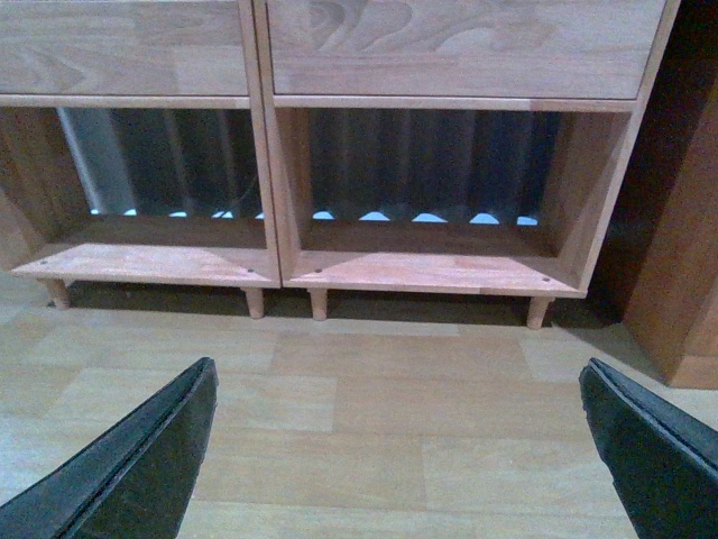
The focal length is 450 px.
Prompt: The spot at x=711, y=197 vs the spot at x=160, y=517, which is nearer the lens?
Response: spot at x=160, y=517

Prompt: If I'm looking through this camera, how far away is the spot at x=91, y=99 (mm)? Number only.
Response: 736

Prompt: The spot at x=555, y=280 is how far from the camera (mm)? Number only.
Response: 918

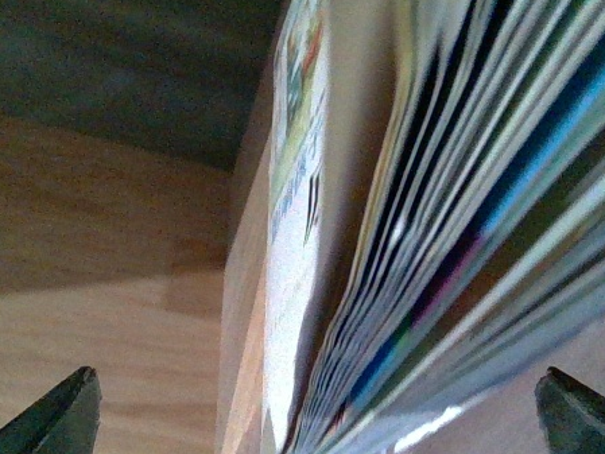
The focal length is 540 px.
Prompt: The spot at x=61, y=170 vs the spot at x=201, y=435, which is nearer the lens?
Response: spot at x=201, y=435

Prompt: If I'm looking through this camera, how far away is the spot at x=227, y=295 (mm)? Number only.
Response: 328

Prompt: The spot at x=116, y=387 is how far from the camera (mm)? Number only.
Response: 259

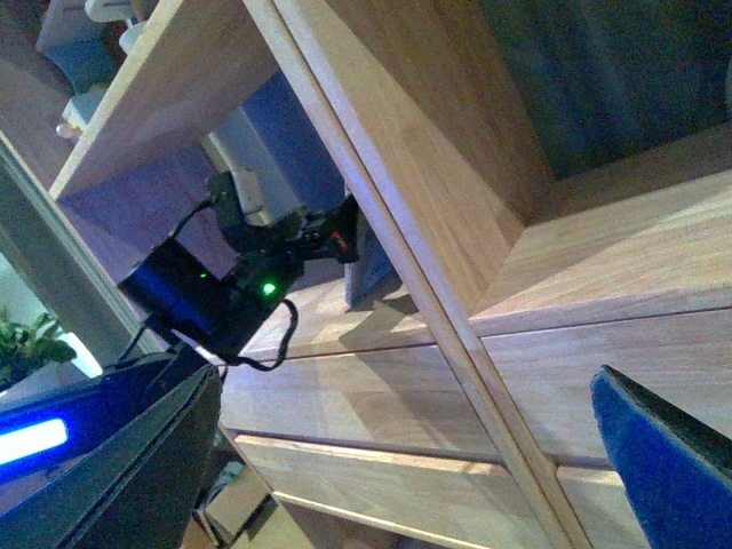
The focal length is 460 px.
Prompt: The spot at x=103, y=168 vs the spot at x=686, y=259, which is nearer the lens?
Response: spot at x=686, y=259

Prompt: If I'm looking through this camera, how far away is the spot at x=708, y=215 (mm)? Number only.
Response: 328

Prompt: The spot at x=677, y=319 is how far from the camera (mm)? Number only.
Response: 284

